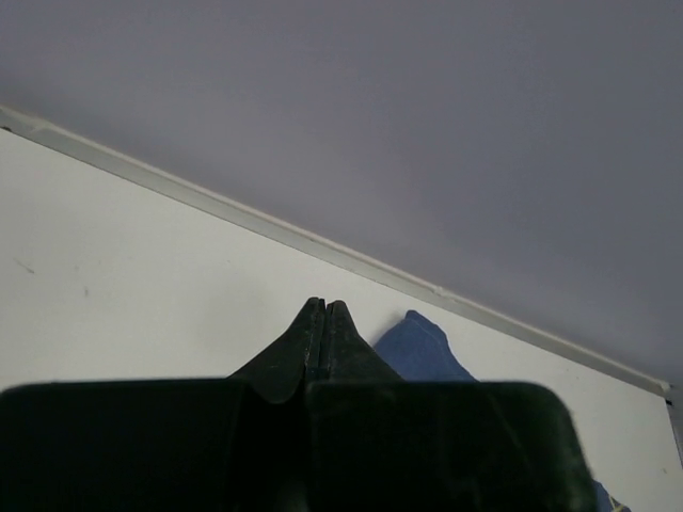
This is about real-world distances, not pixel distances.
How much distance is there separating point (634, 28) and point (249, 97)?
31.0cm

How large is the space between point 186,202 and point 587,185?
43.7 cm

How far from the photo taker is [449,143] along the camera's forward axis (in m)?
0.400

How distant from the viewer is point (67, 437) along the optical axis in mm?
32

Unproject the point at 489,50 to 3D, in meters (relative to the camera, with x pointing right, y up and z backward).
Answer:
(0.112, 0.163, -0.320)

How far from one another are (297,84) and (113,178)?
0.237m

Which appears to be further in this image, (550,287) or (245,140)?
(550,287)

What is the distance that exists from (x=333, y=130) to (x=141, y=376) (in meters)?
0.294

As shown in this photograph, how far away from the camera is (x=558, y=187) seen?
1.389ft

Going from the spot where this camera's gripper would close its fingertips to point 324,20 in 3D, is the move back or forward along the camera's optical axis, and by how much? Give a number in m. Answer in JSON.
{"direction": "forward", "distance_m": 0.171}

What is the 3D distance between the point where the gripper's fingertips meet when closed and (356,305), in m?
0.383

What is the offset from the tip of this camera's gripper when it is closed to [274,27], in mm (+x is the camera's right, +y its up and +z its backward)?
(-50, 204, -181)

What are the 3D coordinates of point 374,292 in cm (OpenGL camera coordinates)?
(3.9, -4.1, -55.3)

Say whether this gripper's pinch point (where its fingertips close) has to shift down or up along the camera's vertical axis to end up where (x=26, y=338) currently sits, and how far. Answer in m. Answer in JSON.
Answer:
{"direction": "down", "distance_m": 0.049}

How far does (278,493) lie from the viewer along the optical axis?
0.063m

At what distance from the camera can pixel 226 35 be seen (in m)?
0.342

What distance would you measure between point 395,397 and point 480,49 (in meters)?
0.351

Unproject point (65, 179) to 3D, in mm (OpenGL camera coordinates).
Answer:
(-291, 86, -430)

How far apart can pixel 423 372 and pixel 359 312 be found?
10.9 centimetres

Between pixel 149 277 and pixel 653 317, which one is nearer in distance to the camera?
pixel 149 277

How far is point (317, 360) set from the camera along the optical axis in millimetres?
93

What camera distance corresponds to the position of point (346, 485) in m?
0.030

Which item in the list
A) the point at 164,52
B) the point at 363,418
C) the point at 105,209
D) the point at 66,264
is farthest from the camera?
the point at 105,209

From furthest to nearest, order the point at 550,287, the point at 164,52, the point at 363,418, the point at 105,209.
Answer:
the point at 550,287, the point at 105,209, the point at 164,52, the point at 363,418

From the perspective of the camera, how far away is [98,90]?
1.335ft

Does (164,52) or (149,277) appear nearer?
(164,52)

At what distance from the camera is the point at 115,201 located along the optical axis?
44.5 cm
